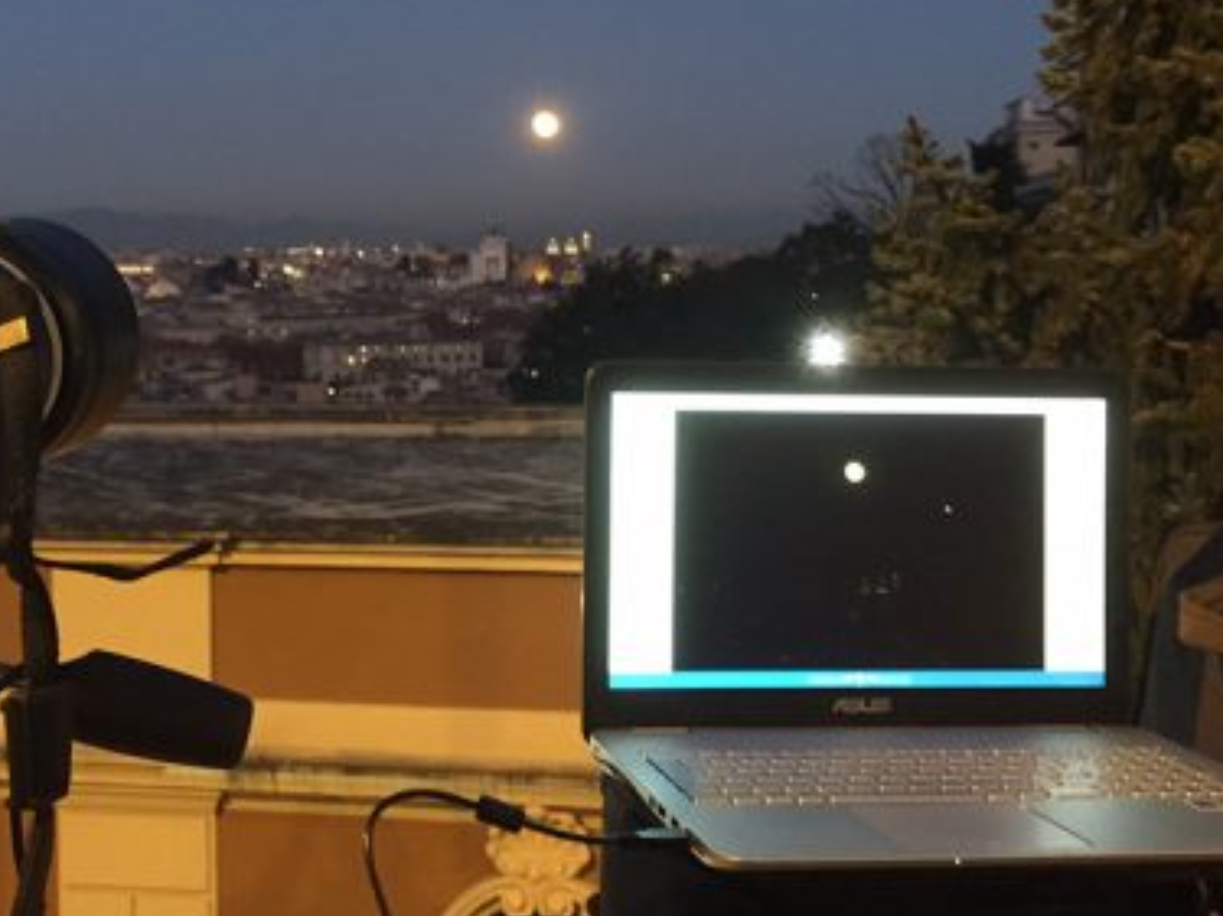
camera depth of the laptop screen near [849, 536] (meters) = 1.7
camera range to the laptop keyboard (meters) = 1.6
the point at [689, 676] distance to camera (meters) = 1.7
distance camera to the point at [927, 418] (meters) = 1.7
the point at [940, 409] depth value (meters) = 1.7
